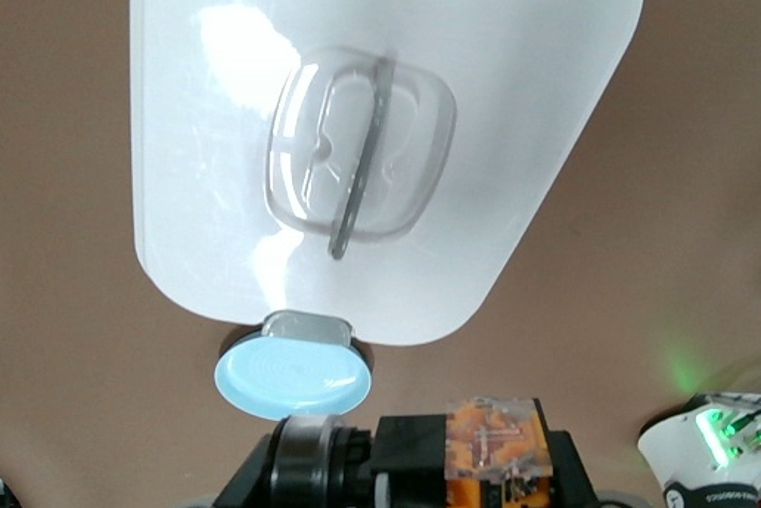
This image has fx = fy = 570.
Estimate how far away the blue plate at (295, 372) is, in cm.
69.3
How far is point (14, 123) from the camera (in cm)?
45.0
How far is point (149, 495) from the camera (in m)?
0.905
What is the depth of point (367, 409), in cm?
79.1
